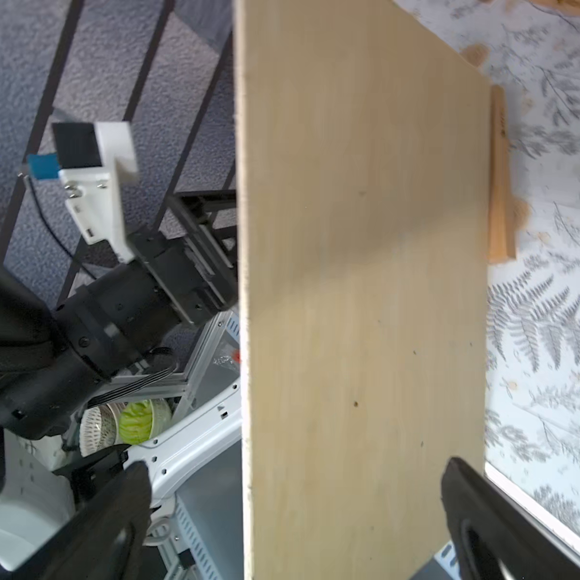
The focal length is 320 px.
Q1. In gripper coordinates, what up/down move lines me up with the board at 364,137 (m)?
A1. Go 0.077 metres up.

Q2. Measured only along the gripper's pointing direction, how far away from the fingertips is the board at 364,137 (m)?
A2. I'd say 0.188 metres.

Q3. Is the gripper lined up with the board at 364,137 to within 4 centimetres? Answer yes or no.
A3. no

